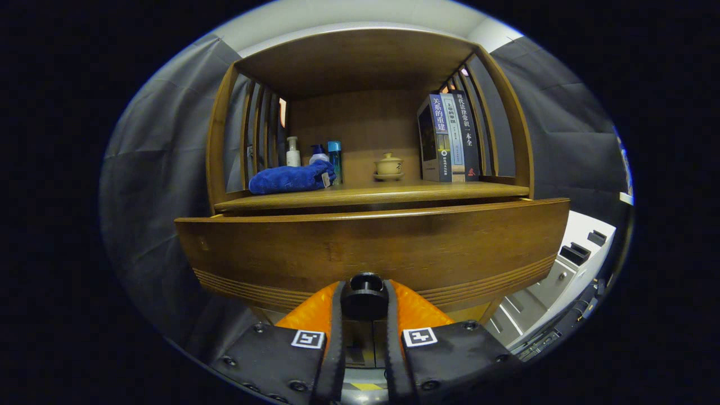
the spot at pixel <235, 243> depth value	5.9 in.
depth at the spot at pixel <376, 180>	22.7 in.
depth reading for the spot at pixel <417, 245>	5.7 in.
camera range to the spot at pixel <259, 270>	6.1 in.
